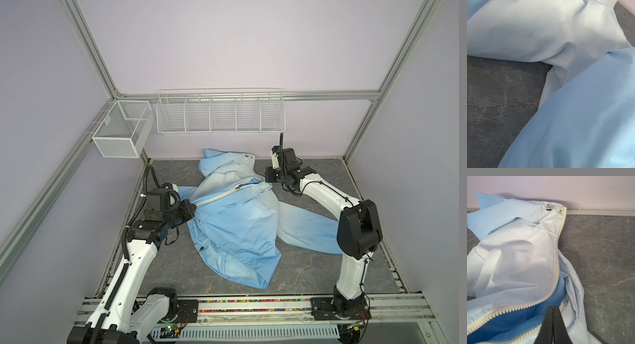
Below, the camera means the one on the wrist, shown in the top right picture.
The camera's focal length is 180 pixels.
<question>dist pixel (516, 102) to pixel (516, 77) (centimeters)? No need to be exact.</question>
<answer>4cm</answer>
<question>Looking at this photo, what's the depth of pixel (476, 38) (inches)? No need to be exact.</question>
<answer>10in</answer>
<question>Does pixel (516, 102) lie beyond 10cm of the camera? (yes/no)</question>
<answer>yes</answer>
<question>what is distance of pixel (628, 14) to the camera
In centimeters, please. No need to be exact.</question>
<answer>58cm</answer>
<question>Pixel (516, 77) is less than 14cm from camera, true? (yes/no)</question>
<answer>no</answer>
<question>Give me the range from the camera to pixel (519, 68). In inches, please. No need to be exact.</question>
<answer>13in</answer>
